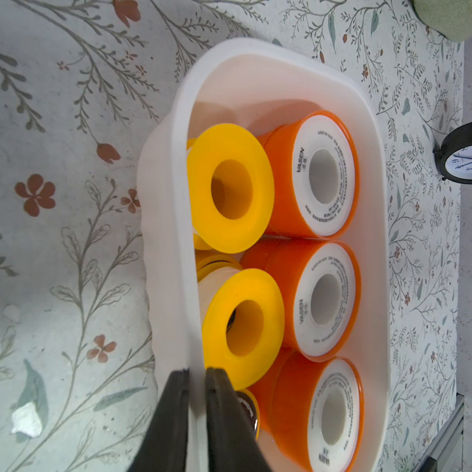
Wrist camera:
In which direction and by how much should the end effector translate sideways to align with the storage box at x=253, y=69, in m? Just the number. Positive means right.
+0.023
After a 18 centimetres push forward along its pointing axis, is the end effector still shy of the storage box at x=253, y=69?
No
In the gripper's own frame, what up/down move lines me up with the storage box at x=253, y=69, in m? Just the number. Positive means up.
+0.097
